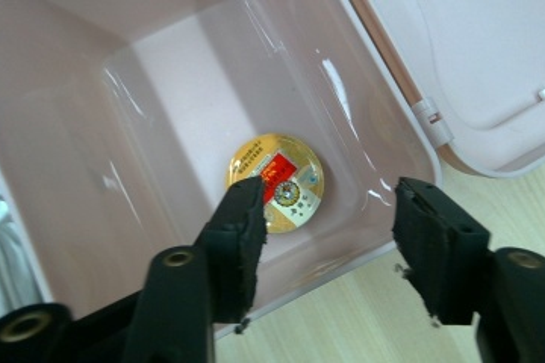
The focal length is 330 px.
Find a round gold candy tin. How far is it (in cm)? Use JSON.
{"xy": [273, 156], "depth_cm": 23.0}
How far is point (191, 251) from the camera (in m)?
0.068
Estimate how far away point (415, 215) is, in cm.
8.5
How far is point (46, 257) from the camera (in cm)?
11.1
